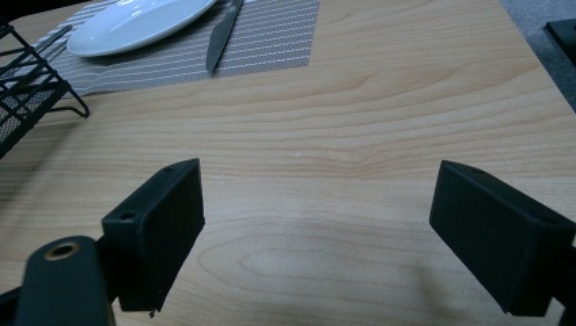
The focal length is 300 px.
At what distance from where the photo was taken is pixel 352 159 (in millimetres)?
152

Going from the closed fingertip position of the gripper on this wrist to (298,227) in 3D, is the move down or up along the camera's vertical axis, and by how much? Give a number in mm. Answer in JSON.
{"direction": "down", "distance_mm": 21}

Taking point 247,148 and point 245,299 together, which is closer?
point 245,299

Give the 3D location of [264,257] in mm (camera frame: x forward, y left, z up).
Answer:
(129, 10, -41)

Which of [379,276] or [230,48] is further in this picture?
[230,48]

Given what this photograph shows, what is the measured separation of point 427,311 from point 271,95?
0.155 meters

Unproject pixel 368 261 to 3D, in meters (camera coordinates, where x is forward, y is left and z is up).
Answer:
(0.117, -0.033, -0.039)

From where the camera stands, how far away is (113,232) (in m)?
0.063

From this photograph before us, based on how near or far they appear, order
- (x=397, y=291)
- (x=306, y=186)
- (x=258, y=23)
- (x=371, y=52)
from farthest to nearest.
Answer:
(x=258, y=23), (x=371, y=52), (x=306, y=186), (x=397, y=291)

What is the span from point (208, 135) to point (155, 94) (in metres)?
0.089

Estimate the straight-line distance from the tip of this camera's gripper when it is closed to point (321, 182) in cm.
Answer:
3.6

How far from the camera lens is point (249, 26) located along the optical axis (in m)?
0.288

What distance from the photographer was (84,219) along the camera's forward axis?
0.171 m

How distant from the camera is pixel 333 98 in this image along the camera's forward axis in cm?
18.7

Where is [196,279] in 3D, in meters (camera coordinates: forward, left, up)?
(0.130, 0.040, -0.051)

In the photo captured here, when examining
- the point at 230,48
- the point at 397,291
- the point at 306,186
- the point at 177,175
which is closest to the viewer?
the point at 177,175

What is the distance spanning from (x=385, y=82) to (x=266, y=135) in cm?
8.2

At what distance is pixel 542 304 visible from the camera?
2.54 inches

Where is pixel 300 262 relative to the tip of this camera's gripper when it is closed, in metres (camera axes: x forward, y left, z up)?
(0.011, 0.003, -0.033)

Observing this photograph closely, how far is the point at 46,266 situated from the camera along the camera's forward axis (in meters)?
0.055

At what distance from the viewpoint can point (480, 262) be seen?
7.5cm

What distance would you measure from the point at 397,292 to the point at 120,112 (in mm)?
241

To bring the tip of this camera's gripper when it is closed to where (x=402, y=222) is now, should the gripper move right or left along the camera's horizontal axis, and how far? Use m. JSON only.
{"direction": "right", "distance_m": 0.040}

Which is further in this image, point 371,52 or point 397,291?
point 371,52

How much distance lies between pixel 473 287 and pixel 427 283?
0.049 feet

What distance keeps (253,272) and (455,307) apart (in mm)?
76

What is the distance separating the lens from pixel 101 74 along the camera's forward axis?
30.1cm
